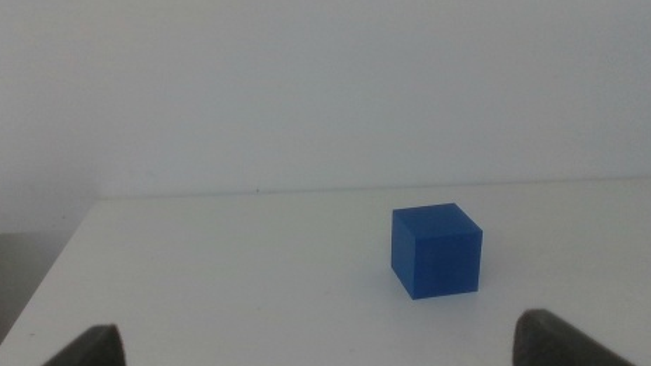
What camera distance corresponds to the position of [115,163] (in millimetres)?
629

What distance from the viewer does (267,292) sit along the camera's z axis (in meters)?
0.48

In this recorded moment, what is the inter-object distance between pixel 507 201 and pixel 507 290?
16.1 centimetres

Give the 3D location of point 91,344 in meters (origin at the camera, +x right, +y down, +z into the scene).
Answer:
(-0.039, 0.027, 0.104)

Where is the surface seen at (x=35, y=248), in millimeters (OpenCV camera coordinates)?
(-306, 70, 663)

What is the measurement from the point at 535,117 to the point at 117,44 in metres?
0.40

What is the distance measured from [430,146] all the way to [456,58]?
0.294ft

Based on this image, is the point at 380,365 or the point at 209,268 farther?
the point at 209,268

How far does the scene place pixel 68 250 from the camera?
0.55 meters

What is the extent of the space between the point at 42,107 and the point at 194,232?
19.2 cm

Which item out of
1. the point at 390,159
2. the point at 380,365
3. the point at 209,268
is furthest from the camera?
the point at 390,159

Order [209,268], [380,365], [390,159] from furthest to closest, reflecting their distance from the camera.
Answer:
1. [390,159]
2. [209,268]
3. [380,365]

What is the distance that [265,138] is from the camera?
2.055 ft

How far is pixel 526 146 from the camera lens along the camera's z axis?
64.4cm

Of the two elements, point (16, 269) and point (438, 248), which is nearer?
point (438, 248)

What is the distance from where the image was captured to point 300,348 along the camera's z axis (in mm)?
418

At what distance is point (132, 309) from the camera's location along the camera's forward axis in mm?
464

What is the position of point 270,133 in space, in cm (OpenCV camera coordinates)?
(-5.5, -4.8, 62.5)

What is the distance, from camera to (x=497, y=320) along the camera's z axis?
0.44 meters

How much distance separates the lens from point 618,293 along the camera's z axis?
469 millimetres

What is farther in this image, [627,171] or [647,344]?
[627,171]

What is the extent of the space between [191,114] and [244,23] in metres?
0.10

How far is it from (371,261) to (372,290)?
43mm
